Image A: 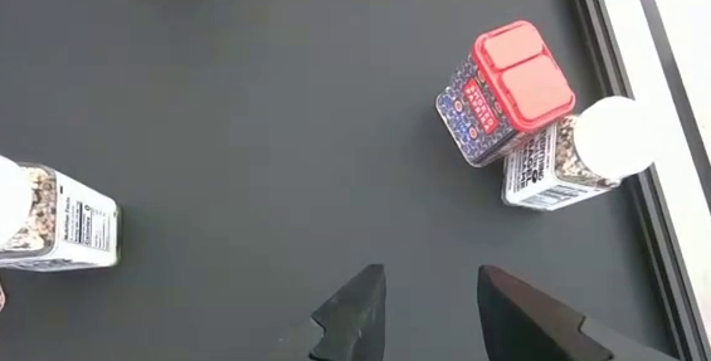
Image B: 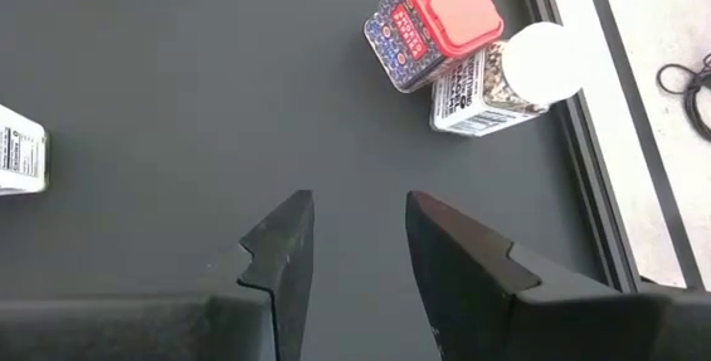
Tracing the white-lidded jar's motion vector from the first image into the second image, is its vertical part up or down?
Up
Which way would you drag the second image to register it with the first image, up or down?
Down
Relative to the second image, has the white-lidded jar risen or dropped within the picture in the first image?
Dropped
